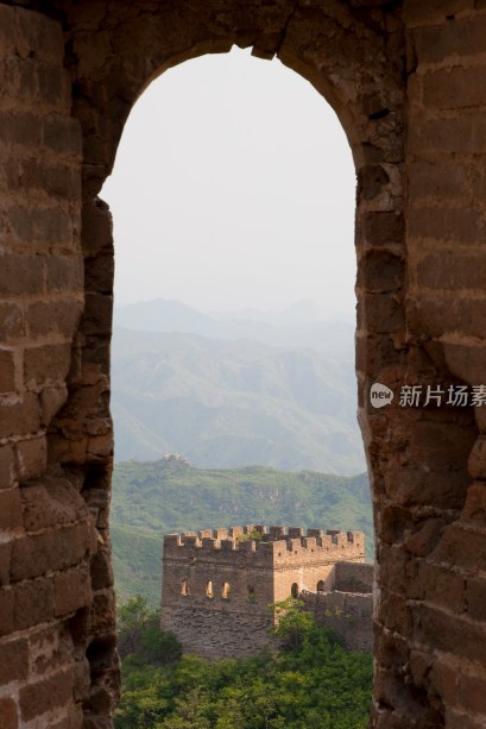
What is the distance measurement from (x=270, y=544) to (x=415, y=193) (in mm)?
31635

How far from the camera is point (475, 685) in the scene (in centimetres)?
504

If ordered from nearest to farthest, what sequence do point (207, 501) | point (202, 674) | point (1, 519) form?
point (1, 519), point (202, 674), point (207, 501)

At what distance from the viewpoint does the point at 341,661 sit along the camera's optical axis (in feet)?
107

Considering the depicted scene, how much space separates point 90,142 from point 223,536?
3498 cm

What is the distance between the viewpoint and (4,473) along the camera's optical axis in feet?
16.0

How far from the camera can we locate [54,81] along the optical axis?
516 centimetres

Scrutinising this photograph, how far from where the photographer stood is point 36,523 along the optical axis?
16.4 ft

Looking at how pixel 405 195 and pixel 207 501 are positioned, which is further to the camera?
pixel 207 501

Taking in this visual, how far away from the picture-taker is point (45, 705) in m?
5.06

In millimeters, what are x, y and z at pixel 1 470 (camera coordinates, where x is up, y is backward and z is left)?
(-340, -4860, 775)

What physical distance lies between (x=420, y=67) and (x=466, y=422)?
1.26m

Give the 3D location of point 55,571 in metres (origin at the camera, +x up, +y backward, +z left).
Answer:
(-0.70, -5.10, 0.63)

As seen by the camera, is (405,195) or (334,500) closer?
(405,195)

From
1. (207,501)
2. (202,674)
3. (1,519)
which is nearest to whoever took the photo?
(1,519)

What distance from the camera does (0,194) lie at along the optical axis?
4866mm

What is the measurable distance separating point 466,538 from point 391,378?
0.68 m

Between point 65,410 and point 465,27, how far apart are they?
6.31 feet

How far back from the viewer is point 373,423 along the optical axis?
18.1ft

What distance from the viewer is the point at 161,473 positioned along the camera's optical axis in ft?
223

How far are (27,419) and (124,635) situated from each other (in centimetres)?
3377

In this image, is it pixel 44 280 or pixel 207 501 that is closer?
pixel 44 280

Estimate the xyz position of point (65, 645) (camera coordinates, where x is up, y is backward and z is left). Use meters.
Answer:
(-0.97, -5.21, 0.61)
